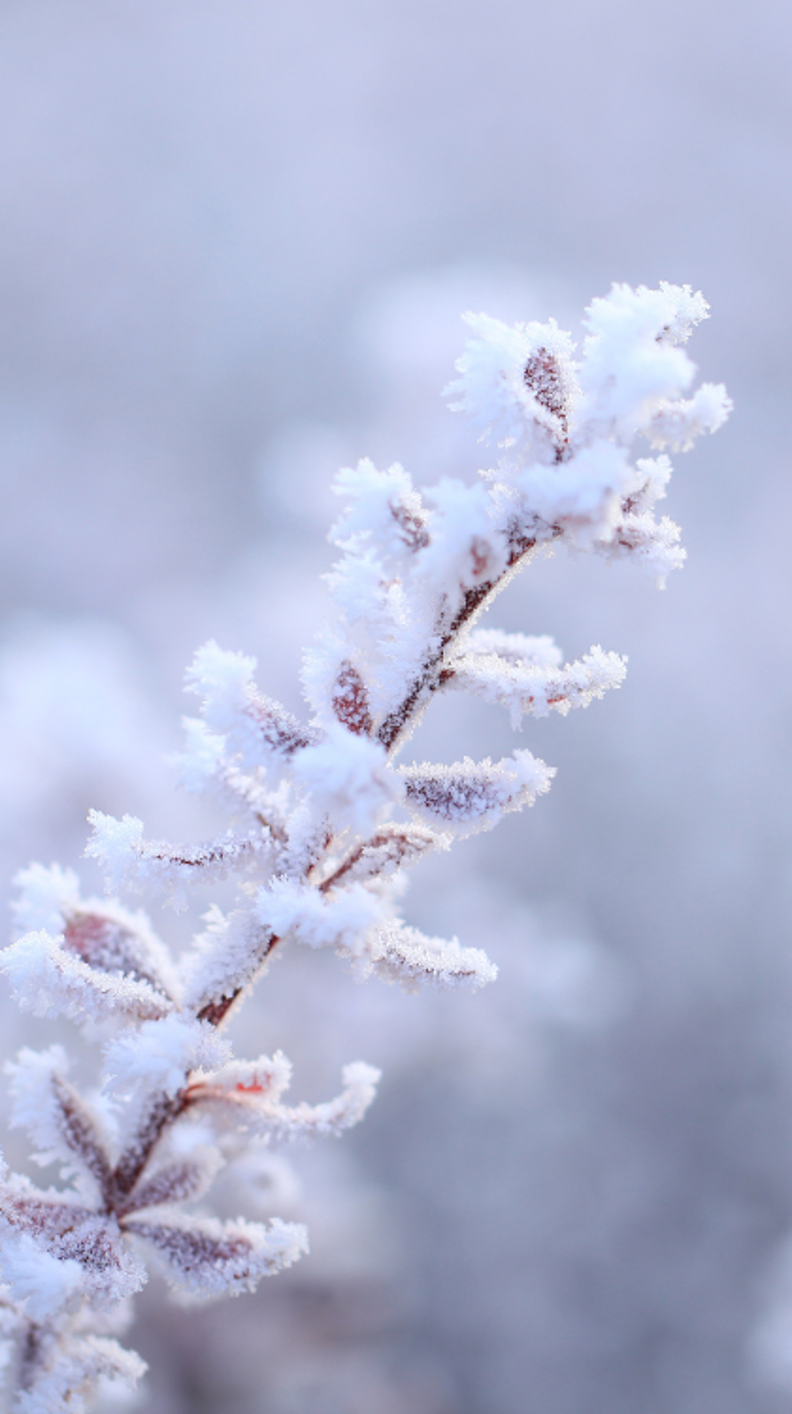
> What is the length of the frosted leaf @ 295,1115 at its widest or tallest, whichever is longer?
1.9 centimeters
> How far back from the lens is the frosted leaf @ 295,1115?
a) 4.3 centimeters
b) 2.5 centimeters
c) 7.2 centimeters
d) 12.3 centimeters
d
